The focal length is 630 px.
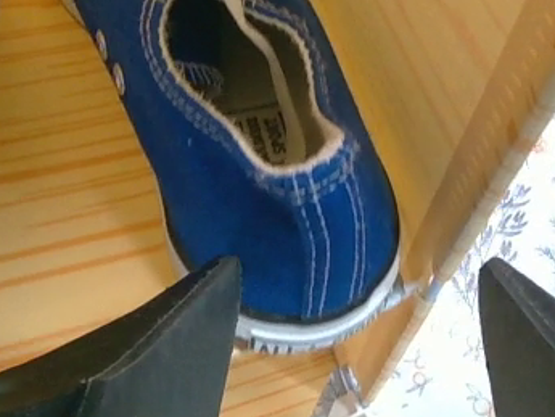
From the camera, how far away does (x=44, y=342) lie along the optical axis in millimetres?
183

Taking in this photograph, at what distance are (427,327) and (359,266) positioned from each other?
22.0cm

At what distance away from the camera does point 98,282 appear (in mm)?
193

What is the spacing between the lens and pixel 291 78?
0.163 m

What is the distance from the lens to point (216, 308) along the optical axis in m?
0.132

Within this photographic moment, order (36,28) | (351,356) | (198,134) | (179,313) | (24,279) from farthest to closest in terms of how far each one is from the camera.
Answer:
(351,356) > (36,28) > (24,279) > (198,134) > (179,313)

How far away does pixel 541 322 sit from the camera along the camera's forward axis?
9.6 centimetres

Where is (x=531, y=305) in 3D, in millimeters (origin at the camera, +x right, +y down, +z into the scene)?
(44, 17, 105)

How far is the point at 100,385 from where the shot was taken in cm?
7.9

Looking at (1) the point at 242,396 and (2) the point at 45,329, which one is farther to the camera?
(1) the point at 242,396

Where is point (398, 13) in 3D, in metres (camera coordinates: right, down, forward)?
(0.031, -0.051, 0.159)

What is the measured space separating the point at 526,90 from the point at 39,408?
92mm

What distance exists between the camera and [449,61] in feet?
0.451

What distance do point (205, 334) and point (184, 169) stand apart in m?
0.043

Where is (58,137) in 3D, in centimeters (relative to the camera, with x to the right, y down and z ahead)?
(-7.2, -2.4, 22.0)

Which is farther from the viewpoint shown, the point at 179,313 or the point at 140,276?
the point at 140,276

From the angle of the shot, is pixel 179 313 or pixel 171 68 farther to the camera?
pixel 171 68

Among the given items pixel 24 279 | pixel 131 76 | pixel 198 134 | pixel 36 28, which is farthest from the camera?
pixel 36 28

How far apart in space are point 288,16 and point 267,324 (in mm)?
80

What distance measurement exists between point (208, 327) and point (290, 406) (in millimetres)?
201

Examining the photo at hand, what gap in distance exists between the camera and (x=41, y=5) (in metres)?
0.252

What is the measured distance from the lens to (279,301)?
0.155 meters

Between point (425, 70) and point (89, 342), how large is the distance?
0.323 ft
